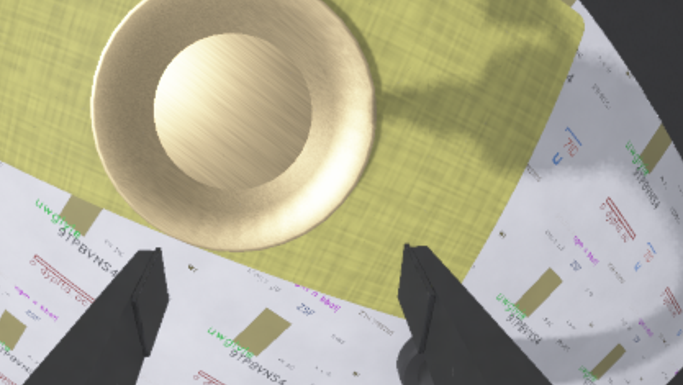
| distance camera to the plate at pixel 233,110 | 321 mm. |
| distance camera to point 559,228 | 401 mm. |
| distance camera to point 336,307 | 396 mm. |
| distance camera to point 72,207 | 334 mm. |
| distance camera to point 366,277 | 388 mm. |
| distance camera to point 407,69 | 331 mm. |
